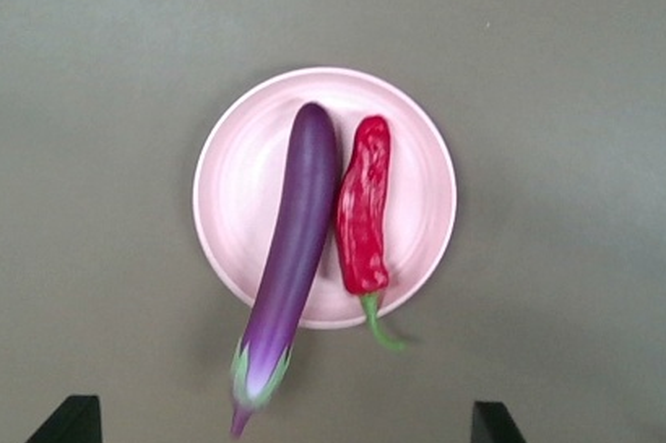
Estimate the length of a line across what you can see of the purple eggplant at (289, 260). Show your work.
Actual span: about 23.1 cm
Edge pixels: (249, 419), (327, 114)
Apparent span = sqrt((327 - 249)^2 + (419 - 114)^2) = 315 px
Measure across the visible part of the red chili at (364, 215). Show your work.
Actual span: about 16.2 cm
Edge pixels: (358, 126), (373, 337)
Apparent span = sqrt((373 - 358)^2 + (337 - 126)^2) = 212 px
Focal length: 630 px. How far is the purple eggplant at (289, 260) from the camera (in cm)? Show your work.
Distance from the camera = focal length * actual span / apparent span = 630 * 23.1 / 315 = 46.2 cm
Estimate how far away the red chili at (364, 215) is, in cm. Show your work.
Distance from the camera = focal length * actual span / apparent span = 630 * 16.2 / 212 = 48.1 cm
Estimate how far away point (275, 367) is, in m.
0.454
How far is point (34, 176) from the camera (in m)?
0.505
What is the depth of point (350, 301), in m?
0.502
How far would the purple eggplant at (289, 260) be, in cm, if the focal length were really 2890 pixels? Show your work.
Distance from the camera = focal length * actual span / apparent span = 2890 * 23.1 / 315 = 211.9 cm
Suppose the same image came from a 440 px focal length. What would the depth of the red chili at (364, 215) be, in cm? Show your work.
Distance from the camera = focal length * actual span / apparent span = 440 * 16.2 / 212 = 33.6 cm
